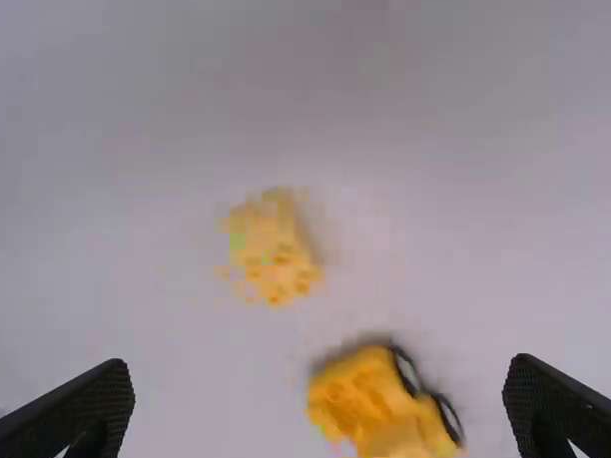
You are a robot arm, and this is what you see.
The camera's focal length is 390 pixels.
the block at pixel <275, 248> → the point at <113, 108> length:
3.7in
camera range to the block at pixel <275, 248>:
7.1in
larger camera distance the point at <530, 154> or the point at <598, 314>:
the point at <598, 314>
